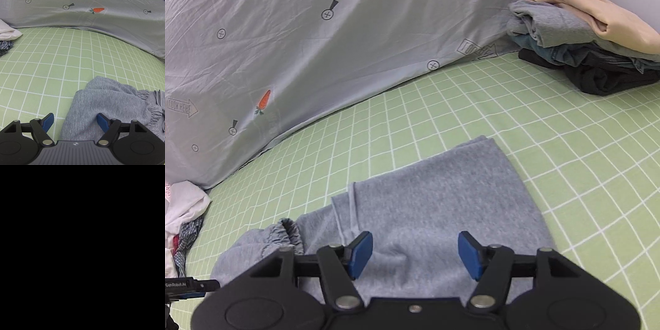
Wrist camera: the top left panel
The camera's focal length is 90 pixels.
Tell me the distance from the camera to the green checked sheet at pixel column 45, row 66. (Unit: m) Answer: 0.242
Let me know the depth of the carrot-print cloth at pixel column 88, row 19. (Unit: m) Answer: 0.393
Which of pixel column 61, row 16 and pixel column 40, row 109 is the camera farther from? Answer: pixel column 61, row 16
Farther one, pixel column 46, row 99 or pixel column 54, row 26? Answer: pixel column 54, row 26
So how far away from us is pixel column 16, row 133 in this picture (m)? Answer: 0.056
